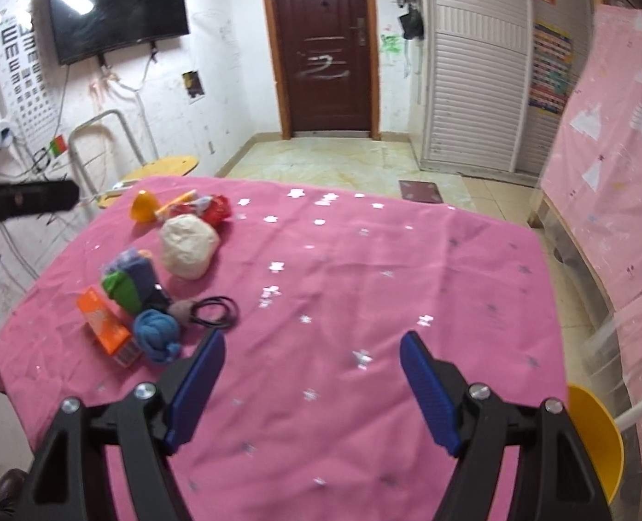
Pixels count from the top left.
<question>What's the camera's distance to the spot at pixel (496, 142), in meters? Return JSON.</question>
<answer>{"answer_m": 1.60}</answer>
<question>Estimate the camera's range to the spot at pixel (328, 36). (Unit: meters) Return JSON.</question>
<answer>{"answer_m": 1.81}</answer>
<question>camera to the spot at pixel (109, 123) distance pls
(Unit: meters) Return JSON.</question>
<answer>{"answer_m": 0.88}</answer>
<question>What is the distance between the camera and the spot at pixel (463, 60), in meters? Return JSON.</question>
<answer>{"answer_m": 1.27}</answer>
<question>Who is nearer to the camera, the spot at pixel (324, 481) or the spot at pixel (421, 37)? Return JSON.</question>
<answer>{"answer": "spot at pixel (324, 481)"}</answer>
